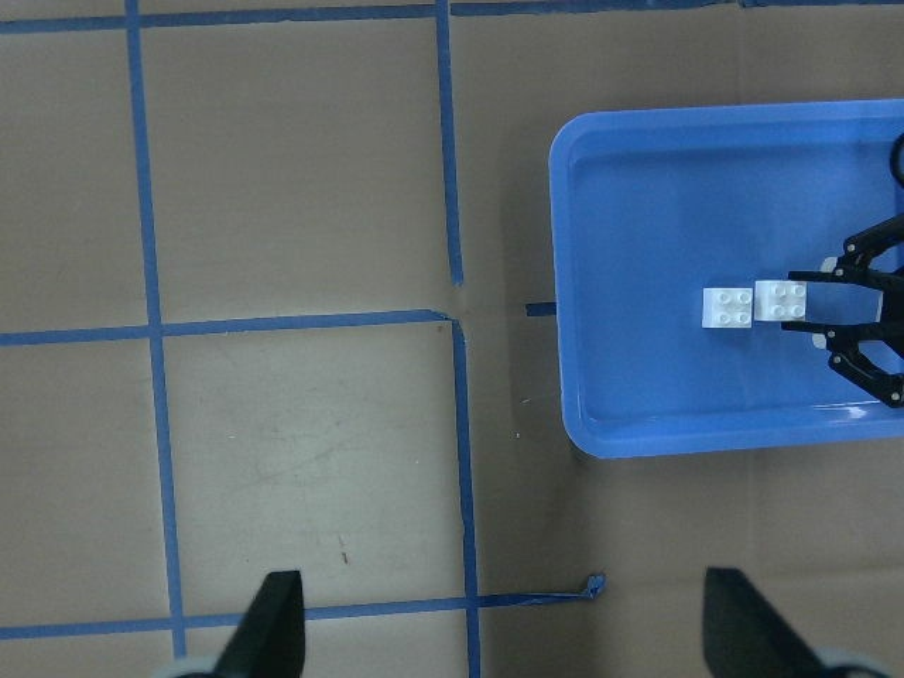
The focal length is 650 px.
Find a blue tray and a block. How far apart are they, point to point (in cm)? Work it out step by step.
Blue tray: at (682, 201), depth ≈ 53.2 cm
Block: at (726, 304), depth ≈ 51.8 cm
Offset in the image plane ≈ 9.0 cm
Depth offset = 53.2 - 51.8 = 1.4 cm
Total distance = sqrt(offset in the image plane^2 + depth offset^2) = sqrt(9.0^2 + 1.4^2) = 9.1 cm
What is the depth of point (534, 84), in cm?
52.3
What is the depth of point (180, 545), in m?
0.53
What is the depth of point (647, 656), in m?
0.55
